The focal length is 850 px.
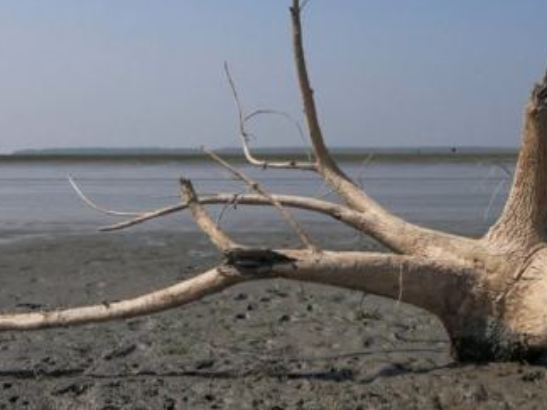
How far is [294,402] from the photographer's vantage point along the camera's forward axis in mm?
4369

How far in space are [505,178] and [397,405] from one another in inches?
88.0

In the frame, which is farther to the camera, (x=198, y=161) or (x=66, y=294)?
(x=198, y=161)

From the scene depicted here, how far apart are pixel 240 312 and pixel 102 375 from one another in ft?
6.17

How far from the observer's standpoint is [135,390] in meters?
4.68

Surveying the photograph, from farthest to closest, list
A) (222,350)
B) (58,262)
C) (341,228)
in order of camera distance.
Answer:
(341,228) > (58,262) > (222,350)

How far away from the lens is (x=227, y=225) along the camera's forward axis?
13.5m

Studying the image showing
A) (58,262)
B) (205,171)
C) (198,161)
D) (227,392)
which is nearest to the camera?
(227,392)

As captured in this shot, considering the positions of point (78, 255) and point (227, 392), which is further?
point (78, 255)

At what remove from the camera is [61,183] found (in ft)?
97.7

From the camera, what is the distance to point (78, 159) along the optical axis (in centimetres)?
6600

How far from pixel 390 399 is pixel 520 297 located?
1097mm

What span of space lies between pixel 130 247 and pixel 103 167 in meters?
36.0

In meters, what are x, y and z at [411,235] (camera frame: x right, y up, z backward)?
(0.87, -0.19, -5.34)

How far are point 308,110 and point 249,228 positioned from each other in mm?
7075

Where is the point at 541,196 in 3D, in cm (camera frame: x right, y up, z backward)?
(167, 5, -515)

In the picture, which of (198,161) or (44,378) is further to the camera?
(198,161)

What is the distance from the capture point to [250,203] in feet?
20.2

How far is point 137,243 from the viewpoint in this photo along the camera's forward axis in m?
11.5

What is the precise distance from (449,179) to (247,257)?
2466cm

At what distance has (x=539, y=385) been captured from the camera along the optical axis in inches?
174

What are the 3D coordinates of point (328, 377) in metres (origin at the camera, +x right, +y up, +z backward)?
(0.31, -0.98, -4.86)

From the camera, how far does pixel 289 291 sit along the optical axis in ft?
25.3
